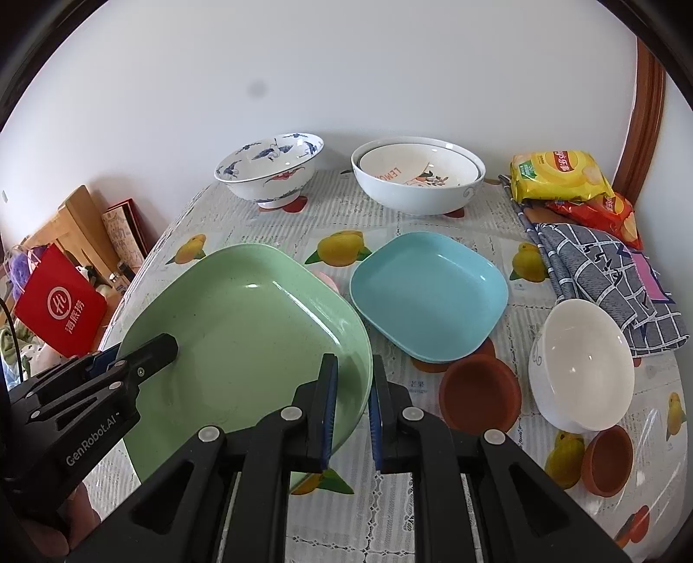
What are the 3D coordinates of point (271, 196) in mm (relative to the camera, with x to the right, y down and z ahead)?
(-117, -145, 359)

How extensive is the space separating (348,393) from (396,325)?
0.468ft

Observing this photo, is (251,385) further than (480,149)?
No

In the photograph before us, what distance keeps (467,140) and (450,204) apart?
216 mm

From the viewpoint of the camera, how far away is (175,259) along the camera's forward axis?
35.4 centimetres

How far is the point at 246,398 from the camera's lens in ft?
0.42

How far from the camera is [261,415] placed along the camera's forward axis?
0.12 meters

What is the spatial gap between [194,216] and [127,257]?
0.46 metres

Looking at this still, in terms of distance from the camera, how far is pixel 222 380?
5.29 inches

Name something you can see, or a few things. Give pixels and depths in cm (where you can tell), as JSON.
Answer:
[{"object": "white bowl", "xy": [583, 364]}, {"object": "nested bowls", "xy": [418, 175], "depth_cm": 40.9}, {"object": "blue plate", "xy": [429, 294], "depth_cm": 27.0}]

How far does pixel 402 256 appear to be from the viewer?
0.30m

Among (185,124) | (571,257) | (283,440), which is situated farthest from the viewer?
(185,124)

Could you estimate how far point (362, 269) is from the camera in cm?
27.1

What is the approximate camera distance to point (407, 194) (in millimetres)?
298

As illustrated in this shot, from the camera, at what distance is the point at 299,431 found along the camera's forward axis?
72 mm

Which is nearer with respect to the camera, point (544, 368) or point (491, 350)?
point (544, 368)

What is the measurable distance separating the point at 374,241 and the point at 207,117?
1.469 feet

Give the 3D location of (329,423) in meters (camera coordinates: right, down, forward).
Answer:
(-0.007, 0.039, 0.076)
